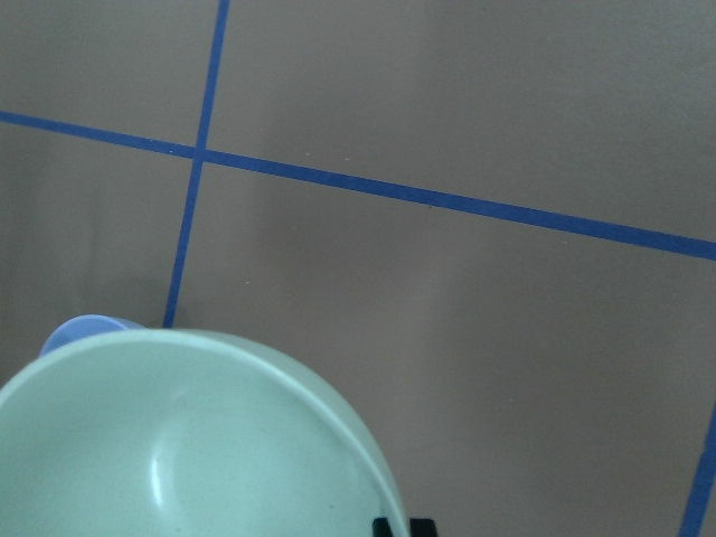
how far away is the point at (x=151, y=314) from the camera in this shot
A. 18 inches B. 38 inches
A
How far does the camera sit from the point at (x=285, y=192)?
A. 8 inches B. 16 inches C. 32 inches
B
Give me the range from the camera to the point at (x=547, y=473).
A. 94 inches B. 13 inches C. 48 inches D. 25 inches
B
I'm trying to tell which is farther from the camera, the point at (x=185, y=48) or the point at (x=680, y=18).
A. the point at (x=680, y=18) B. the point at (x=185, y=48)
B
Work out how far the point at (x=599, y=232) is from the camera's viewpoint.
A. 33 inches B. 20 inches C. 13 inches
C
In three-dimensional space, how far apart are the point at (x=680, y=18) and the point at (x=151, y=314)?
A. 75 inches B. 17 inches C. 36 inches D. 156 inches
B
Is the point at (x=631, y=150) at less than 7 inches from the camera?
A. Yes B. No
B
